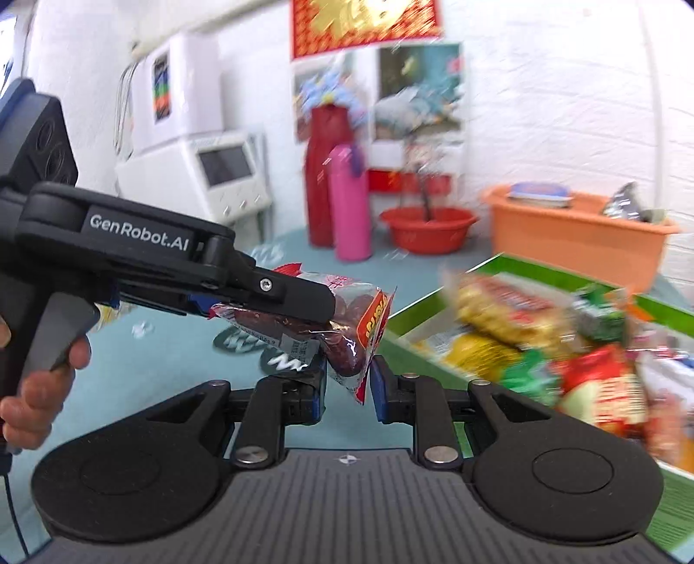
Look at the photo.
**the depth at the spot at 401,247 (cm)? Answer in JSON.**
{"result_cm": 59}

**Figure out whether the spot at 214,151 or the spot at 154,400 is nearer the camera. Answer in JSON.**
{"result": "spot at 154,400"}

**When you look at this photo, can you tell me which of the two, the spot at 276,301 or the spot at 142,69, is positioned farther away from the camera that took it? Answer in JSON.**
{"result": "spot at 142,69"}

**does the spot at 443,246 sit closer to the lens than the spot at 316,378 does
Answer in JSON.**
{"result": false}

